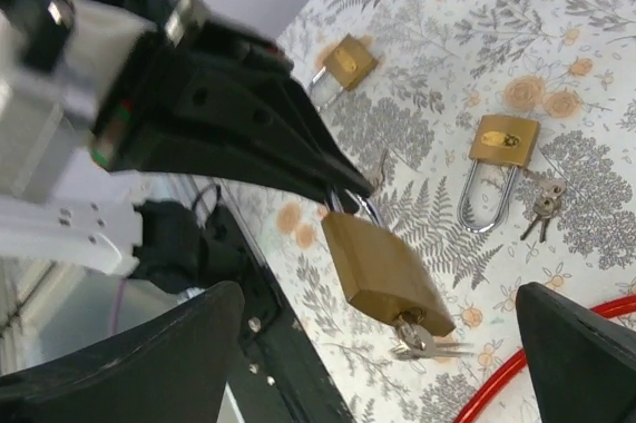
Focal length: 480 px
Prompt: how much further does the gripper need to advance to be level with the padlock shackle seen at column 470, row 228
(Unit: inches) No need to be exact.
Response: Approx. 8 in.

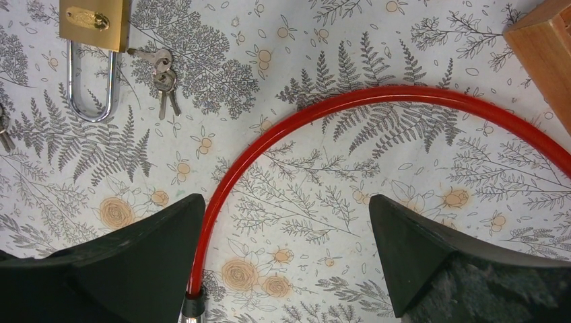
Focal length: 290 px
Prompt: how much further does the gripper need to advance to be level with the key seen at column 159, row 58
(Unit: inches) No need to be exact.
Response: Approx. 6 in.

